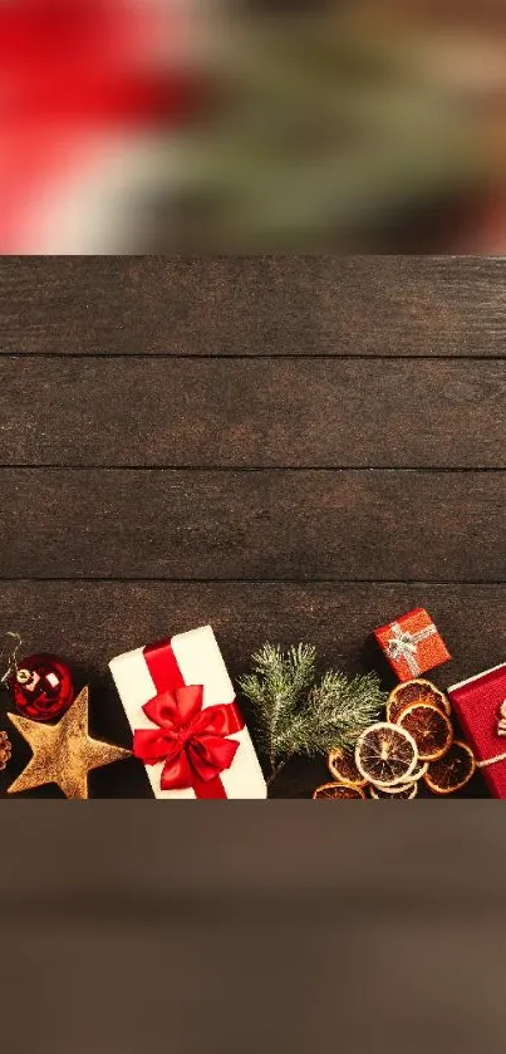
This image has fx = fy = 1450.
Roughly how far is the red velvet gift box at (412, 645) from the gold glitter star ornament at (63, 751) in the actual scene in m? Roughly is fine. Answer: 0.4 m
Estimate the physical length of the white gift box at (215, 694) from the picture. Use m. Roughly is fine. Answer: 0.2 m
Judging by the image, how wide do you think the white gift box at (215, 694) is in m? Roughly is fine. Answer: 0.1 m
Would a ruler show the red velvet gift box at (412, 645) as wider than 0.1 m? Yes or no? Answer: No
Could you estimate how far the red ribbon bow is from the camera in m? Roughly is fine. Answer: 1.4 m
